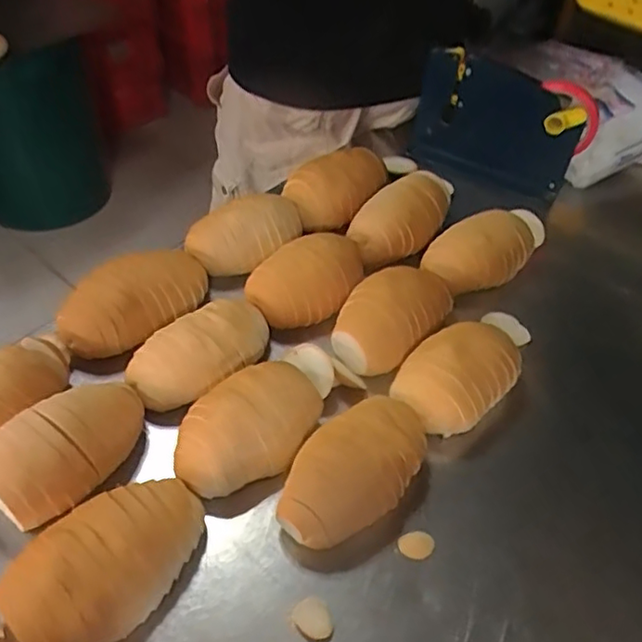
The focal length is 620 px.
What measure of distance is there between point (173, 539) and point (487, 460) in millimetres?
285

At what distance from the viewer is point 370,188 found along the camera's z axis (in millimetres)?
738

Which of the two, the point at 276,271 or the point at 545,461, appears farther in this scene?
the point at 276,271

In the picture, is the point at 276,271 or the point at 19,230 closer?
the point at 276,271

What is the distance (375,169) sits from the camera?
0.74m

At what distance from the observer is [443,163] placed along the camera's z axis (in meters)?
0.83

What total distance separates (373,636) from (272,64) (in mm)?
777

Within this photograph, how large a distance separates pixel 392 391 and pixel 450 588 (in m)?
0.18

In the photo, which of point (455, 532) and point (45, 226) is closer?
point (455, 532)

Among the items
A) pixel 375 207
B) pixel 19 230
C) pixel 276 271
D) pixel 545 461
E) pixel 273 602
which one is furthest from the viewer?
pixel 19 230

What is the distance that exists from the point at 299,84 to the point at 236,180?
0.598 ft

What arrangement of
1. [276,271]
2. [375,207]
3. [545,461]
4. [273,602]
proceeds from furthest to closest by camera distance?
1. [375,207]
2. [276,271]
3. [545,461]
4. [273,602]

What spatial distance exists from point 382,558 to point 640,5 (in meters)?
0.78

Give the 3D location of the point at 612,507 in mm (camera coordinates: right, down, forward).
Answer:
(246, 158, 520)

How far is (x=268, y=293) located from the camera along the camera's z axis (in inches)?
24.96

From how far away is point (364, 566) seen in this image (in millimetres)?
497

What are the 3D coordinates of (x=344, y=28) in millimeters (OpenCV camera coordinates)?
(32, -392, 826)

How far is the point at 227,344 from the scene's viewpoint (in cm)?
56.6

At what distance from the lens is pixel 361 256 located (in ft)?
2.26

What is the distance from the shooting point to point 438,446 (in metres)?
0.57

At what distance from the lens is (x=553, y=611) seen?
1.540 feet

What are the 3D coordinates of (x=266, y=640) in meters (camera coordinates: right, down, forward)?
(-0.040, 0.237, 0.458)

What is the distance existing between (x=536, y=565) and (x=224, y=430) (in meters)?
0.27
